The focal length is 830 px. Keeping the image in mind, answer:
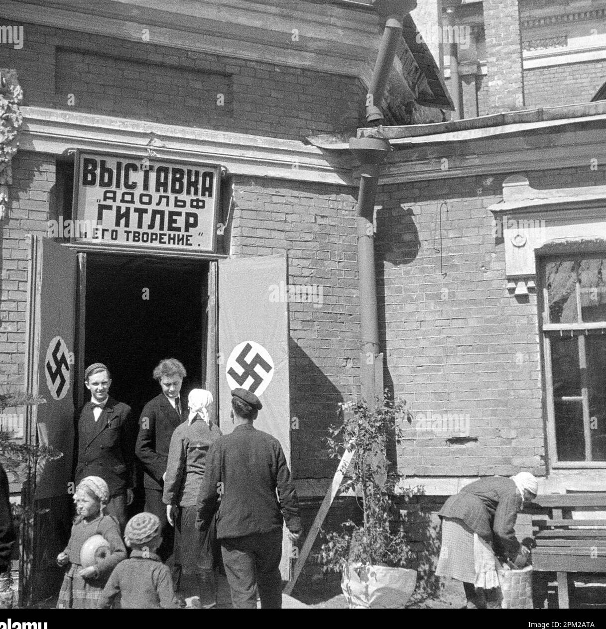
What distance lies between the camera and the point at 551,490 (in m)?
7.75

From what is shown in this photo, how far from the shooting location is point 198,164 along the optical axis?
7.98 m

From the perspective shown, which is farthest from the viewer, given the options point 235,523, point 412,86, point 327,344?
point 412,86

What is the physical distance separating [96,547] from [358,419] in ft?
9.23

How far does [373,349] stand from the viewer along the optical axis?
8216mm

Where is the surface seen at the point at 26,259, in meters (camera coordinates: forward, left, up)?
(7.25, 2.41, 0.48)

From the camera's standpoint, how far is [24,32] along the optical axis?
7441 mm

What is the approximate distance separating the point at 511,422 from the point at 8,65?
5653 millimetres

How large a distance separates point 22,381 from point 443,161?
4.55 metres

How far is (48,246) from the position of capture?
692 centimetres

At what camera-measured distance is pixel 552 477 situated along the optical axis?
25.7ft

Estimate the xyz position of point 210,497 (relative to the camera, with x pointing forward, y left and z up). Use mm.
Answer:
(5627, 625, -1239)

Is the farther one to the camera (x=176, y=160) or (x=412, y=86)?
(x=412, y=86)

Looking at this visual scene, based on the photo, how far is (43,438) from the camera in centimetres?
662

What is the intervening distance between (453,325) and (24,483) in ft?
13.9

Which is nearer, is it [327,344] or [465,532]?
[465,532]

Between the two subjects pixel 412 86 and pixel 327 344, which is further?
pixel 412 86

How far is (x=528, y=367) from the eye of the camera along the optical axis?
8049 mm

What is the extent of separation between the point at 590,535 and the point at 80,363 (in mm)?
4623

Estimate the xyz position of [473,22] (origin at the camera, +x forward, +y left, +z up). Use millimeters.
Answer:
(20547, -4177, 7165)

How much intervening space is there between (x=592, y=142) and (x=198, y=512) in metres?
5.18

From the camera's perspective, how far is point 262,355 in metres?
7.62

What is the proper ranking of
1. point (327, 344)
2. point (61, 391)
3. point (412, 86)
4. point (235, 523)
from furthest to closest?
point (412, 86) > point (327, 344) > point (61, 391) > point (235, 523)
